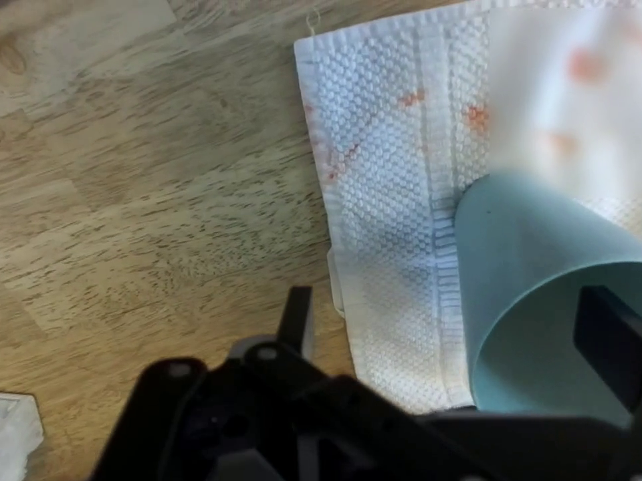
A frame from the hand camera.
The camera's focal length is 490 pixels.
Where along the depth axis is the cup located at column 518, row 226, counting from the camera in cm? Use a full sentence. Relative to the camera, the cup located at column 518, row 226 sits at a depth of 19.2 cm.
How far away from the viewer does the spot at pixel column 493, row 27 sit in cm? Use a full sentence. In camera coordinates, the spot at pixel column 493, row 27 has a depth of 23.2 cm.
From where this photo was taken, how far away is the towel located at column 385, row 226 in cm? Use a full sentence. In camera coordinates, the towel located at column 385, row 226 has a depth of 28.8 cm.
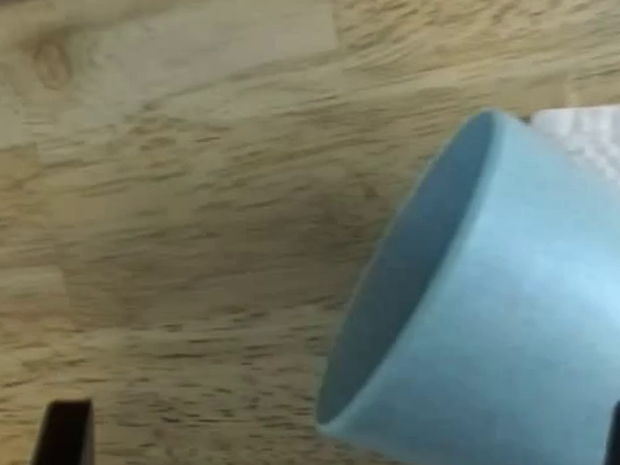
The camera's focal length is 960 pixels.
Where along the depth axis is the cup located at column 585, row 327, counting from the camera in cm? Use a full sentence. Relative to the camera, the cup located at column 585, row 327 sits at a depth of 20.2 cm.
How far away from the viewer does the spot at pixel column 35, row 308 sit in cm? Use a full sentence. In camera coordinates, the spot at pixel column 35, row 308 has a depth of 31.3 cm.
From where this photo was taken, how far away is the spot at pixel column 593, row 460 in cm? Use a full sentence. In camera coordinates, the spot at pixel column 593, row 460 has a depth of 21.0 cm.
